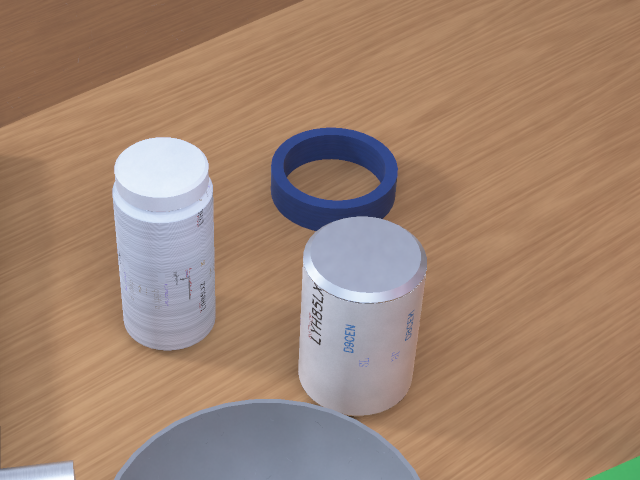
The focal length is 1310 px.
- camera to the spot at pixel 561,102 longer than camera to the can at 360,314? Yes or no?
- yes
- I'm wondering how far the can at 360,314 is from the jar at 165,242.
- Around 5.0 inches, point to point.
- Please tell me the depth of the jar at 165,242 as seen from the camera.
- 31.1 inches or so.
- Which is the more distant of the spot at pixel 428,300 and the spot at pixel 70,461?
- Looks like the spot at pixel 428,300.
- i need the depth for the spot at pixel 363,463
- 30.1 inches.
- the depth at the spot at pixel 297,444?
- About 30.6 inches from the camera.
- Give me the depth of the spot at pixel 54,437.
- It's about 31.8 inches away.
